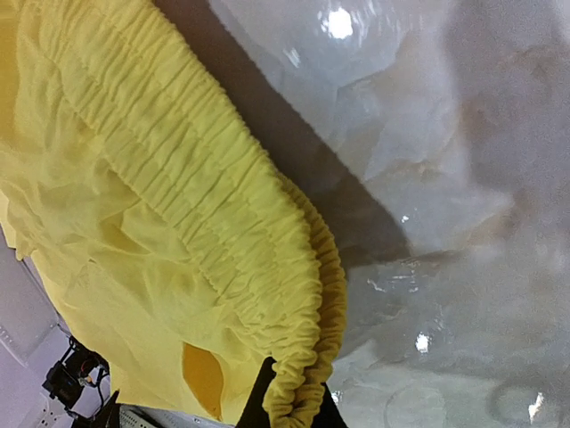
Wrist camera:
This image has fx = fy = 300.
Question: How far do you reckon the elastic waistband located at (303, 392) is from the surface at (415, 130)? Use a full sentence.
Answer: The direct distance between the elastic waistband located at (303, 392) and the surface at (415, 130) works out to 0.078 m.

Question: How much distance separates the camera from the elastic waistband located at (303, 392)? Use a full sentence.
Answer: The distance between the camera and the elastic waistband located at (303, 392) comes out to 0.072 m.

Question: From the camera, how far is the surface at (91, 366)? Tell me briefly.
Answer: The surface at (91, 366) is at a depth of 0.550 m.

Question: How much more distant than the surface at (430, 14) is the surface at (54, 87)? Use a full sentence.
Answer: The surface at (54, 87) sits deeper in the scene than the surface at (430, 14), by 0.042 m.

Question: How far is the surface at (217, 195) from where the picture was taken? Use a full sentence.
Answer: The camera is separated from the surface at (217, 195) by 0.098 m.

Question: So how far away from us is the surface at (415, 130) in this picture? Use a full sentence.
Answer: The image puts the surface at (415, 130) at a depth of 0.077 m.

